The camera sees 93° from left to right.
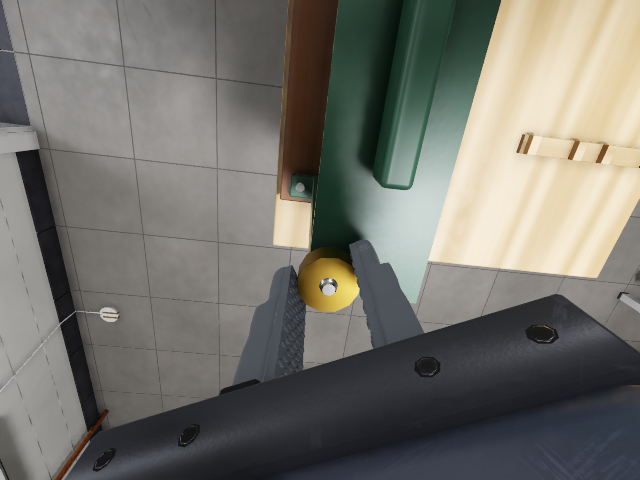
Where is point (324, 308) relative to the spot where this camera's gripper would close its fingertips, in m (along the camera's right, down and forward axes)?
(-0.001, 0.018, -0.007)

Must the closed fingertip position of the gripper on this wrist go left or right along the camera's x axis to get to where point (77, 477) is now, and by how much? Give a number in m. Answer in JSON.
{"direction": "left", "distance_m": 0.055}

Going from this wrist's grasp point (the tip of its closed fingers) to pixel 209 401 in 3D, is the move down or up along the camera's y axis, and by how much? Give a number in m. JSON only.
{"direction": "down", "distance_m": 0.021}

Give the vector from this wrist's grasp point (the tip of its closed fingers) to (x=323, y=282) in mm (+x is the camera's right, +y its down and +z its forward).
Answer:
(-2, 4, -15)

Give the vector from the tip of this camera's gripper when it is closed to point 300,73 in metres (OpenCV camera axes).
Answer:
(-0.022, -0.176, 0.137)

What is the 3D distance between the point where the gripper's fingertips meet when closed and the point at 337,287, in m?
0.015

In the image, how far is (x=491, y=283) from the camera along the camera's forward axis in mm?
1335

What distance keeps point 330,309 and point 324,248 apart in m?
0.030

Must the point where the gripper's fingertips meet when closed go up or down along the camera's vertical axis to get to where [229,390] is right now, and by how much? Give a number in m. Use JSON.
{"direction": "down", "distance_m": 0.026}

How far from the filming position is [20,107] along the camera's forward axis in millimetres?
1043

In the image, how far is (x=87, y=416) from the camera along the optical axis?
152.4cm

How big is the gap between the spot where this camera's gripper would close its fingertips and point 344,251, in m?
0.013

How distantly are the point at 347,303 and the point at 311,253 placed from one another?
3.0 centimetres

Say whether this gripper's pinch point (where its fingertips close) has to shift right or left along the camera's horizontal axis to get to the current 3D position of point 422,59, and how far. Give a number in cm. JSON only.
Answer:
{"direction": "right", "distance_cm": 3.2}

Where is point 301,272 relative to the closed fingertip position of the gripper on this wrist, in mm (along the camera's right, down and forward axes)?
(-12, -1, -15)

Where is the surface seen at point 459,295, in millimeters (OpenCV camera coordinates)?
(625, 249, 1357)

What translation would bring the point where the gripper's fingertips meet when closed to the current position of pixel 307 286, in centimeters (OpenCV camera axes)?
(-0.9, 0.6, -1.2)

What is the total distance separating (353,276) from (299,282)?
0.025 metres

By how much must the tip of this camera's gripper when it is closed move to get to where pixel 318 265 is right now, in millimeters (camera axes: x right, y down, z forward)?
(-4, -4, -17)

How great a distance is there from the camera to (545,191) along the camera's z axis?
1.176 feet
